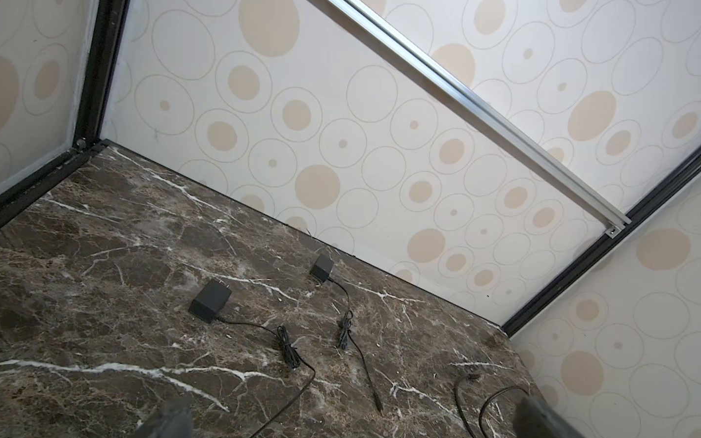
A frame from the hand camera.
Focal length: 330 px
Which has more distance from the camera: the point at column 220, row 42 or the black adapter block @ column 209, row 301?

the point at column 220, row 42

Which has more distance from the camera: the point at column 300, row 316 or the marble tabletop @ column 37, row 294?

the point at column 300, row 316

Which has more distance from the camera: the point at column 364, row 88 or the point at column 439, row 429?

the point at column 364, row 88

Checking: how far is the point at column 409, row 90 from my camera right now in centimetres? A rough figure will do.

~68 centimeters

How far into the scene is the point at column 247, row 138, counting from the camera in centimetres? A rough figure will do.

~69 centimeters

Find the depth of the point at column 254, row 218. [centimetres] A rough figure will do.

~70 centimeters

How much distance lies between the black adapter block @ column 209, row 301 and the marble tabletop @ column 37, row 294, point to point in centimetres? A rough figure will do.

~18 centimeters

